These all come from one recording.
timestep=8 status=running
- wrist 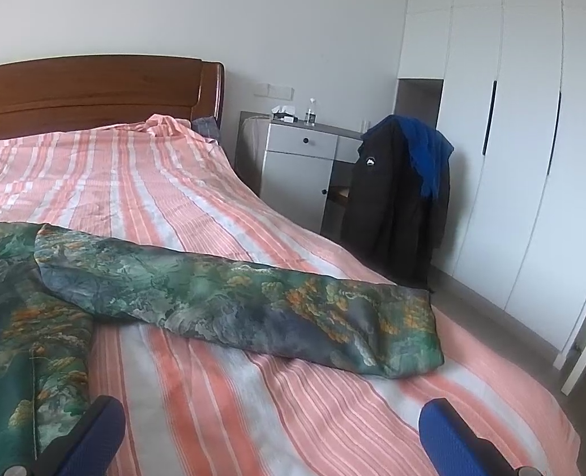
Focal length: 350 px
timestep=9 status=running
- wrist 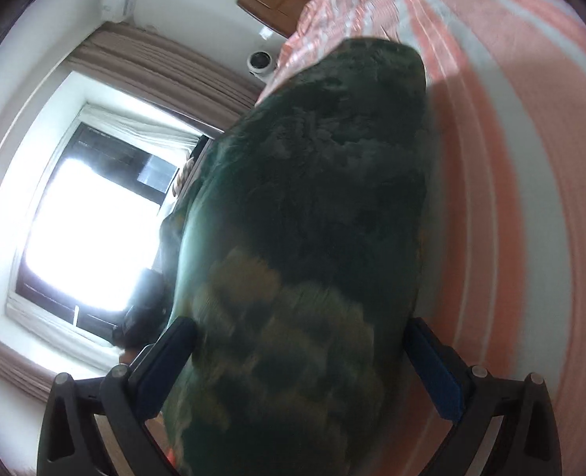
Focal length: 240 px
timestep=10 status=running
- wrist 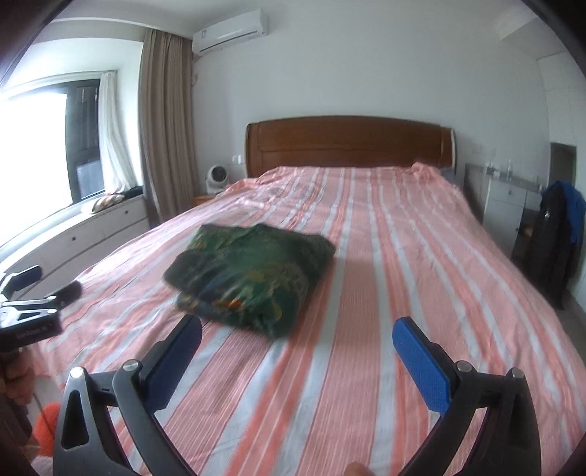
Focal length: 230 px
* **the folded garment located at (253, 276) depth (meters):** 0.39
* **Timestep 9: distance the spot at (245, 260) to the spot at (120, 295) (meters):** 2.71
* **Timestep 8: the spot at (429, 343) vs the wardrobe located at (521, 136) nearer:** spot at (429, 343)
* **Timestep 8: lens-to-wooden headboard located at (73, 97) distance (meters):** 1.45
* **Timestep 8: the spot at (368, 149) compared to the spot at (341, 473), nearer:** spot at (341, 473)
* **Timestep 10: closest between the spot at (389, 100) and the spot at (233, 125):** spot at (389, 100)
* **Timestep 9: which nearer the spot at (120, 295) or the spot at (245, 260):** spot at (245, 260)
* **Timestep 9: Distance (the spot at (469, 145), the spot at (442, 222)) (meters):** 0.06
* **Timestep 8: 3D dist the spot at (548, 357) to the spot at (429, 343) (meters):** 1.68
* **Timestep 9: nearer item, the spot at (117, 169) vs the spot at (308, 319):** spot at (308, 319)
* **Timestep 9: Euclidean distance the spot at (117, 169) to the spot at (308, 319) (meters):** 2.85
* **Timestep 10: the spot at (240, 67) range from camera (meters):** 1.64
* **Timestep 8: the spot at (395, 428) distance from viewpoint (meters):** 0.22
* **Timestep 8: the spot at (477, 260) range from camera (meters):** 1.83
